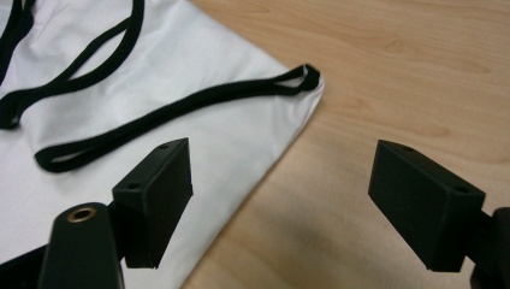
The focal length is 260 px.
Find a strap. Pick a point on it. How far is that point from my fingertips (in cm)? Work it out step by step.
Where the fingertips would meet: at (275, 159), depth ≈ 11.2 cm
Strap: at (60, 158), depth ≈ 16.8 cm
Forward = object depth - fingertip depth = 16.8 - 11.2 = 5.6 cm
Right of the fingertips ≈ -13.4 cm
Down from the fingertips ≈ 0.3 cm
Straight-line distance = √(forward² + right² + down²) = √(5.6² + (-13.4)² + 0.3²) = 14.5 cm
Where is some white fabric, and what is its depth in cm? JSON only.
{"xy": [190, 57], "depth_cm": 20.4}
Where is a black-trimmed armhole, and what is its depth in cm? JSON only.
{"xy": [18, 99], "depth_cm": 19.8}
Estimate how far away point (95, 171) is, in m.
0.161
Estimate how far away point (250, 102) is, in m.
0.174
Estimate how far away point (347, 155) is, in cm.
15.0
